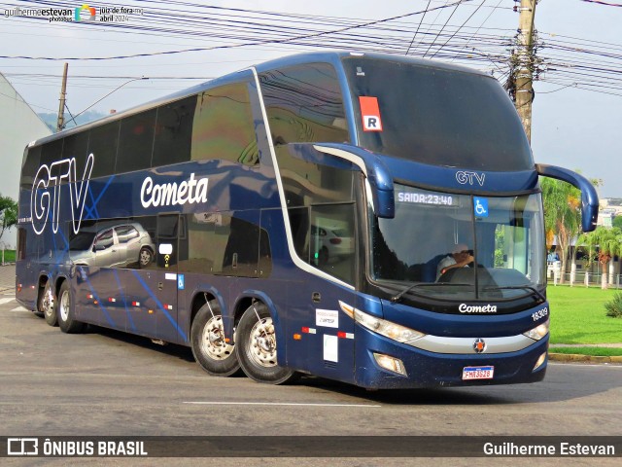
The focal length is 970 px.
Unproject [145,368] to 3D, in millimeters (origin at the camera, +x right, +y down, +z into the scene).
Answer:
(-2607, 2118, 15297)

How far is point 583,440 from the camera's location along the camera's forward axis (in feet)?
29.9

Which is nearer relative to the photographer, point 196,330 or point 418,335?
point 418,335

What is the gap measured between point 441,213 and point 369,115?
1.43 meters

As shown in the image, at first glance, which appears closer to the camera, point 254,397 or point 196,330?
point 254,397

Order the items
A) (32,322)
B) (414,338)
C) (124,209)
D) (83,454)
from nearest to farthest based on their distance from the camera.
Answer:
(83,454) → (414,338) → (124,209) → (32,322)

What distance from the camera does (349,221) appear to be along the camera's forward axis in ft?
37.3

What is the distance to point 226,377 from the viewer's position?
14148mm

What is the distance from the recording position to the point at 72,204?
20938 millimetres

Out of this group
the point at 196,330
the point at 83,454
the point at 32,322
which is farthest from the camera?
the point at 32,322

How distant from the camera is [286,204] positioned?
41.2 feet

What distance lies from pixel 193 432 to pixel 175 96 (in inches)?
338

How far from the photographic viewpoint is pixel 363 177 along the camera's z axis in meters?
11.2

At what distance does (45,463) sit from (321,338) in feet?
15.6

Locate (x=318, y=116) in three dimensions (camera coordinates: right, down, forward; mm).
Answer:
(91, -1460, 12117)

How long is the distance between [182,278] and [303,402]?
15.8 feet

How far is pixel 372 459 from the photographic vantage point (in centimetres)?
795

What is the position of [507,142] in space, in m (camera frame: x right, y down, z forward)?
(2.49, -1.15, 12.31)

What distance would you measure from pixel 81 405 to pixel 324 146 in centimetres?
410

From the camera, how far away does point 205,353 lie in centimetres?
1464

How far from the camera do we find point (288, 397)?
461 inches

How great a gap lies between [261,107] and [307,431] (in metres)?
5.57
